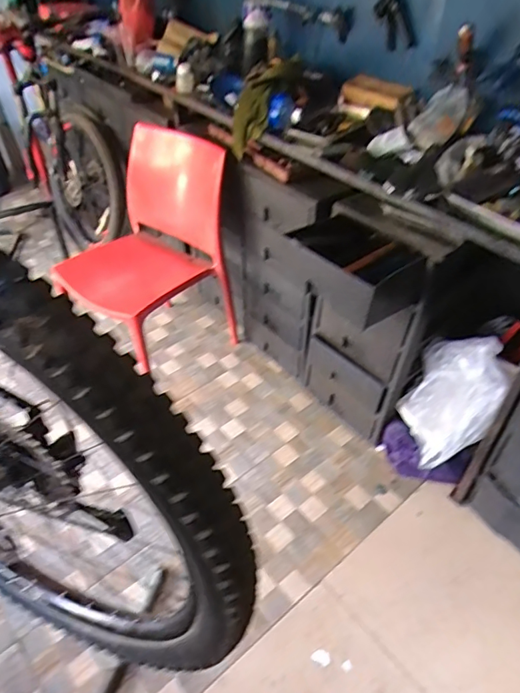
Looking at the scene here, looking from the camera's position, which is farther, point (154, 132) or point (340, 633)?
point (154, 132)

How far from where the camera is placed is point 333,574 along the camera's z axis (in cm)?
143.8

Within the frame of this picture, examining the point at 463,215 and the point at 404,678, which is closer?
the point at 463,215

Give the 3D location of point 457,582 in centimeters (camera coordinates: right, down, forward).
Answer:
(54.8, 65.6, 139.8)

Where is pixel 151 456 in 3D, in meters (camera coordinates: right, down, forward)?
(-0.083, 0.084, 0.384)

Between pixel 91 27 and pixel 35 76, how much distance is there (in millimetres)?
287

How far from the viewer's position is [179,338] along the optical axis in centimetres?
216.6

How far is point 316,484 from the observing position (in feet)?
5.393

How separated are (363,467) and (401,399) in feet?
0.883

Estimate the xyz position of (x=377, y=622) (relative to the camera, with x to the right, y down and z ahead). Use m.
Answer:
(0.314, 0.736, 1.341)

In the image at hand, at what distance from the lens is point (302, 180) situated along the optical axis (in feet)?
4.987

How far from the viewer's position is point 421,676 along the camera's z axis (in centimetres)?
124.8

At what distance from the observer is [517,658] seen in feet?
4.142

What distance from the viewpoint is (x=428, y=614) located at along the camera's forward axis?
4.415ft

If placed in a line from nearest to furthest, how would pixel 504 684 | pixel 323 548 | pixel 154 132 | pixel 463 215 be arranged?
pixel 463 215, pixel 504 684, pixel 323 548, pixel 154 132

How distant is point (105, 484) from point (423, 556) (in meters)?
1.028

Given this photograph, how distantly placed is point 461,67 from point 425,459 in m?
1.047

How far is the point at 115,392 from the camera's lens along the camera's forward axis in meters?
0.374

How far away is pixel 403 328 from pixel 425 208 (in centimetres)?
38.1

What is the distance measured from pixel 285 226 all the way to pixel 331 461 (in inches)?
31.33

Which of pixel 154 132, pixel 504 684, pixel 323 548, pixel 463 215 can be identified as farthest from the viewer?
pixel 154 132

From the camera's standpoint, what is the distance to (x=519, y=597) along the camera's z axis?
1368 mm

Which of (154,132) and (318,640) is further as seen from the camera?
(154,132)
